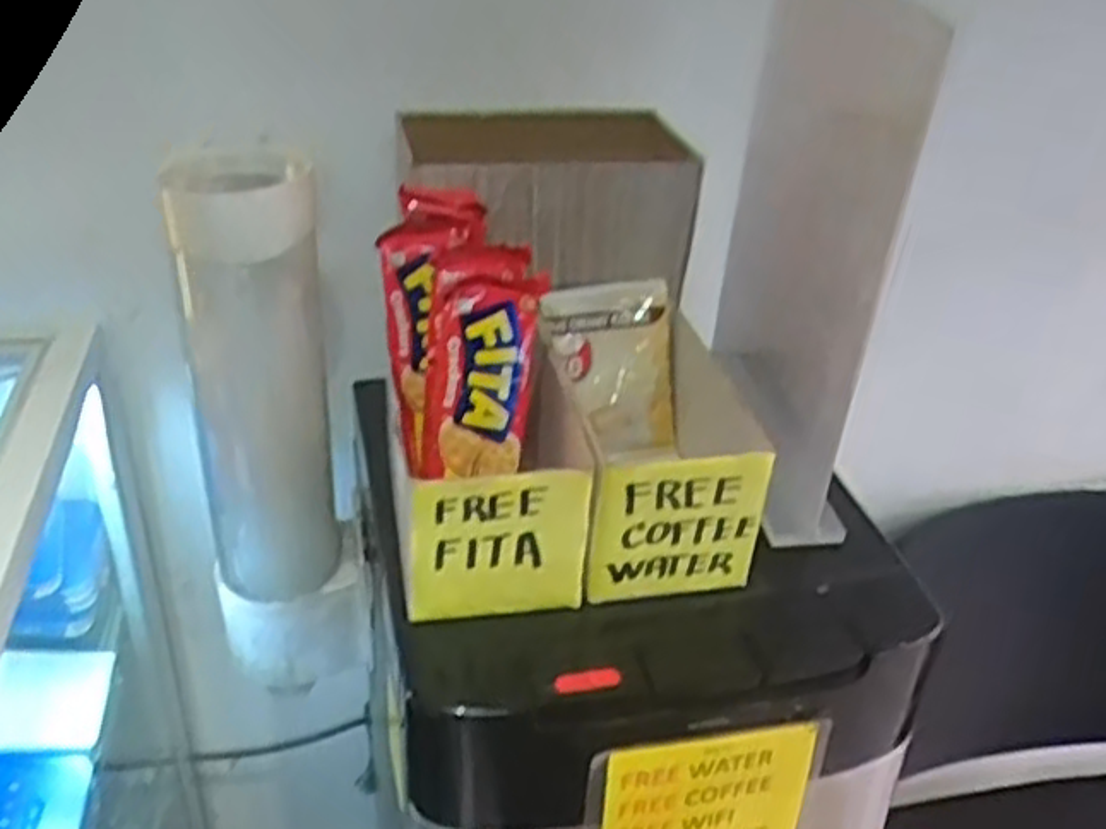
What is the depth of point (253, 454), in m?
0.60
